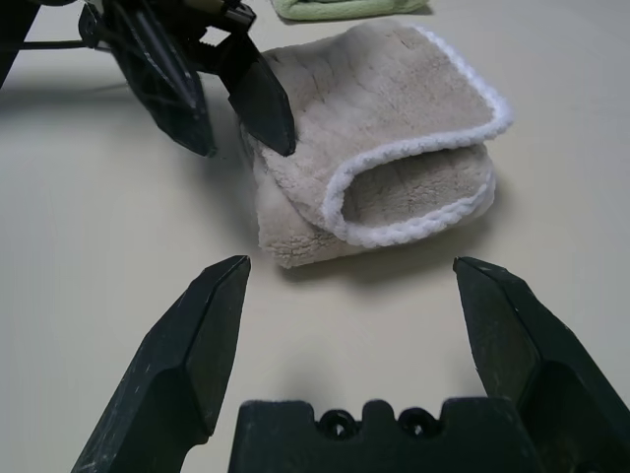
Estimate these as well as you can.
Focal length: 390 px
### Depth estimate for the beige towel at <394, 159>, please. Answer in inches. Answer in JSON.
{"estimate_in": 7.4}

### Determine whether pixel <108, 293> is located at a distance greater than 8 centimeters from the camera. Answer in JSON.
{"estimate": true}

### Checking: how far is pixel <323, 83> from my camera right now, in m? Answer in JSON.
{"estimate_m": 0.235}

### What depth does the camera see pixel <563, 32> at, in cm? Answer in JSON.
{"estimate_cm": 42.6}

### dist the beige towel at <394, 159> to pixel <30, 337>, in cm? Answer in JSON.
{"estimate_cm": 18.5}

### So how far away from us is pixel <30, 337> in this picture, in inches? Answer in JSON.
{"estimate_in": 6.8}

